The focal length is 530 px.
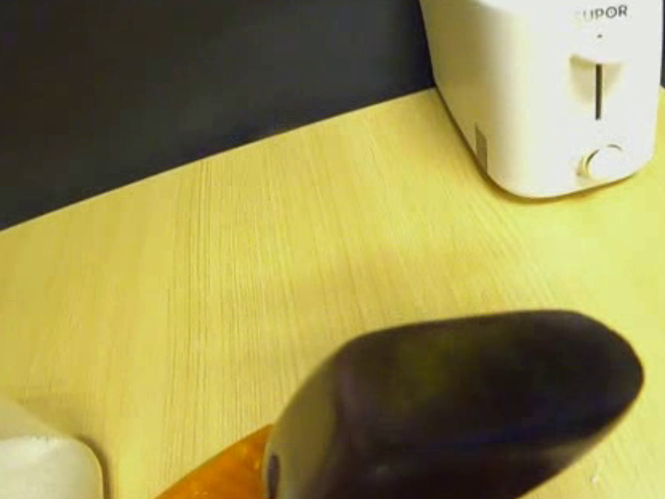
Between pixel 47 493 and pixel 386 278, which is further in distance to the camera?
pixel 386 278

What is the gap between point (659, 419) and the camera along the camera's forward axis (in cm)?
21.4

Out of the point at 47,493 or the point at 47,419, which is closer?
the point at 47,493

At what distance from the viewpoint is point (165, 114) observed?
41.9cm

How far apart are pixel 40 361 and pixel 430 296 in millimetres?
296

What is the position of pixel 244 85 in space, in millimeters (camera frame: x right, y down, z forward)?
(-75, -158, 417)

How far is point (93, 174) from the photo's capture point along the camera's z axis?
45.3 cm

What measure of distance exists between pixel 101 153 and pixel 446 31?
322 millimetres

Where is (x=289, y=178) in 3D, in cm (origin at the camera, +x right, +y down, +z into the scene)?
(-3.6, -6.7, 42.9)

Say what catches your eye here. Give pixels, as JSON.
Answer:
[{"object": "wooden spoon", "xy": [452, 424]}]

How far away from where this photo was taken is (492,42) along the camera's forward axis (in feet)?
0.839

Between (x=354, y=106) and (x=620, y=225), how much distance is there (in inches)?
10.84

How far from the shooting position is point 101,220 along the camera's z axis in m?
0.454

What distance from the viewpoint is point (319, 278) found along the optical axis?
1.131 feet

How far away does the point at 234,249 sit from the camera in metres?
0.385

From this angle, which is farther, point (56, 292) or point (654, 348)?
point (56, 292)

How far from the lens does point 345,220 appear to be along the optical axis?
0.377 meters

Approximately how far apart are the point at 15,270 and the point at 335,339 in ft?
1.108
